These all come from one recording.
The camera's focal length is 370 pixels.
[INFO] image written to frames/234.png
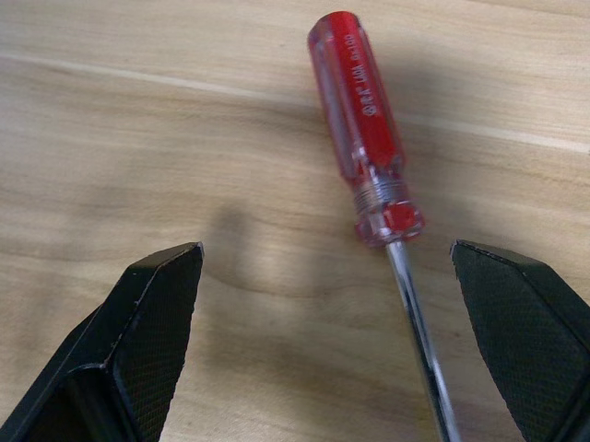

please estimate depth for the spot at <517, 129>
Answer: 5.8 inches
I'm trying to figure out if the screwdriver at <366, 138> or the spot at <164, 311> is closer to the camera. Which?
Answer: the spot at <164, 311>
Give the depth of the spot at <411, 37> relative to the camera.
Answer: 6.4 inches
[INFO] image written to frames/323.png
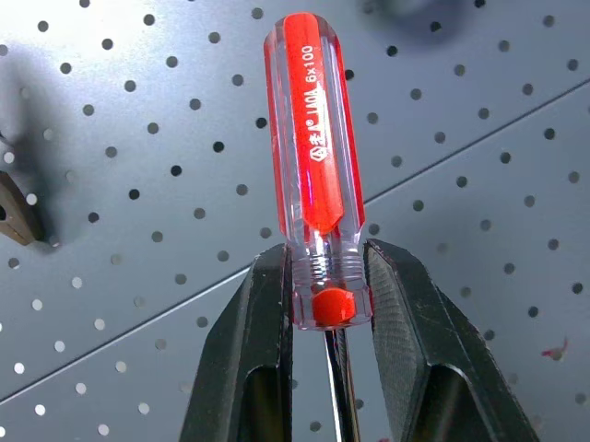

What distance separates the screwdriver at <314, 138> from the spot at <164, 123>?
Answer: 5.8 inches
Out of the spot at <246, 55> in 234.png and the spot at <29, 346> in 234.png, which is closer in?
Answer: the spot at <29, 346> in 234.png
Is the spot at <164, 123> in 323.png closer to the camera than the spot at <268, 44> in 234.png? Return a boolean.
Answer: false
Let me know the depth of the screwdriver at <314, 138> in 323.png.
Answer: 4.0 inches
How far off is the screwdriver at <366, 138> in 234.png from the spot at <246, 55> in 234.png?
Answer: 2.8 inches
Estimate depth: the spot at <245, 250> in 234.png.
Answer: 5.1 inches
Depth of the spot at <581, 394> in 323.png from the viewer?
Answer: 8.2 inches
